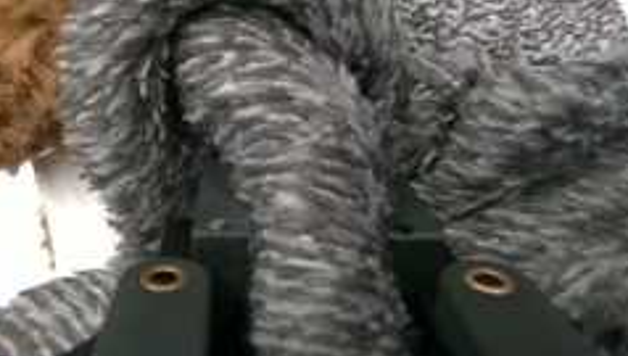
delta depth point column 14, row 48 vs point column 568, row 207? In cm, please.

6.3

Range to point column 273, row 304? In cm, please.

7.3

Which is the more distant of point column 418, row 246 and point column 502, row 159?

point column 502, row 159

depth from camera for point column 431, row 272
In cm, please.

8.2

I'd like the distance from the camera to point column 336, row 196. In cm, please.

7.8

